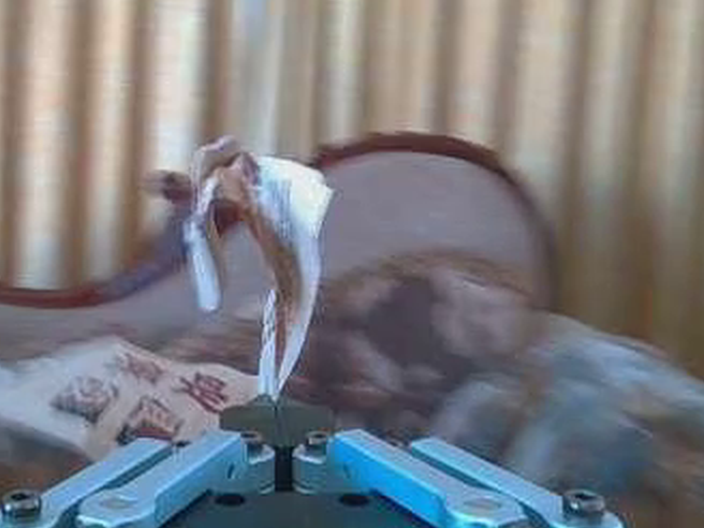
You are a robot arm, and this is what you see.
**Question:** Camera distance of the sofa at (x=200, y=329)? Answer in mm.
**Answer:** approximately 1546 mm

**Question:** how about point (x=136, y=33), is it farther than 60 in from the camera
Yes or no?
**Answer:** yes

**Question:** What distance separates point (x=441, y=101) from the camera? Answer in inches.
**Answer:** approximately 92.3 in

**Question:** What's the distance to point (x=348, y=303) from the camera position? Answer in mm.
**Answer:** approximately 1523 mm

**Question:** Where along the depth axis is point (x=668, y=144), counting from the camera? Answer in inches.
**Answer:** approximately 95.4 in

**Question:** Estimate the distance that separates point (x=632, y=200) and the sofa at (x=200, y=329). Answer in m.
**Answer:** approximately 1.413 m

